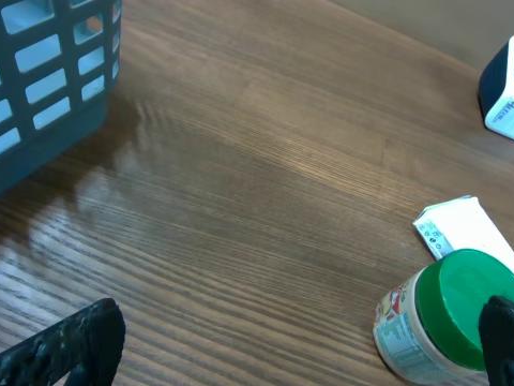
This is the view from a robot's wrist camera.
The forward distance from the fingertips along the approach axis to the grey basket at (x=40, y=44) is 11.9 cm.
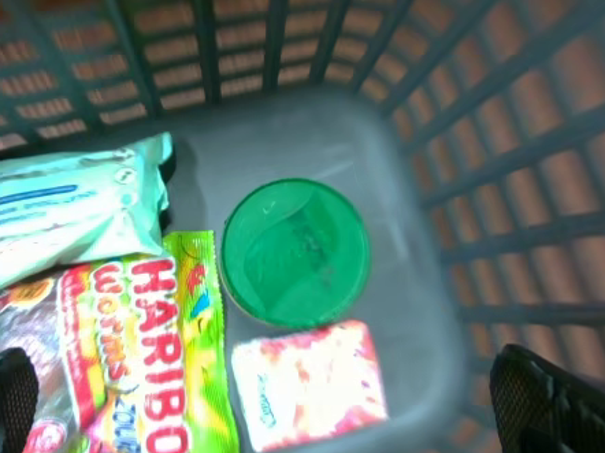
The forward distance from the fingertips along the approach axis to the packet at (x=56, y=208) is 14.0 cm.
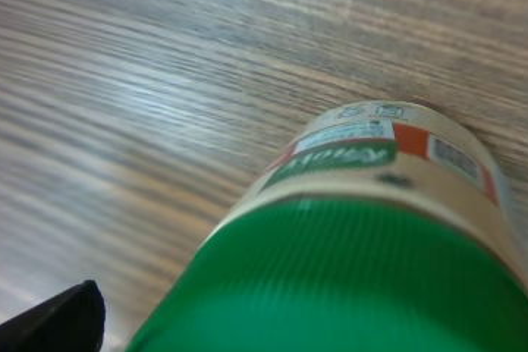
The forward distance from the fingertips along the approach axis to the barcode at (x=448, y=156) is 1.6 cm.
